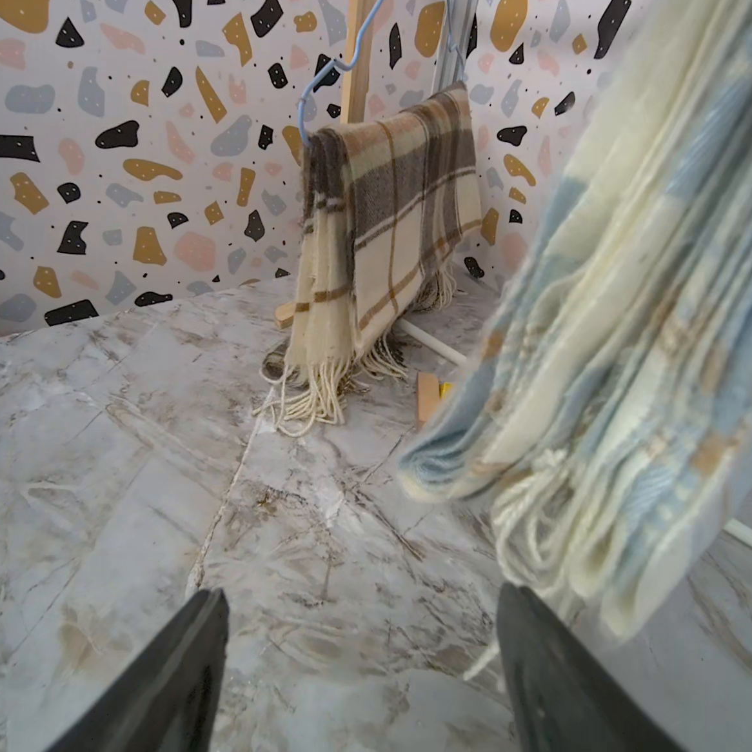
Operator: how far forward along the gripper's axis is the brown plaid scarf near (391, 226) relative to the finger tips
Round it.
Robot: The brown plaid scarf near (391, 226): 0.35 m.
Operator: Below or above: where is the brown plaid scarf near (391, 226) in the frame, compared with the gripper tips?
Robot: The brown plaid scarf near (391, 226) appears above the gripper tips in the frame.
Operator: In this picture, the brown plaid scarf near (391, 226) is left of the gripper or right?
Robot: Easy: right.
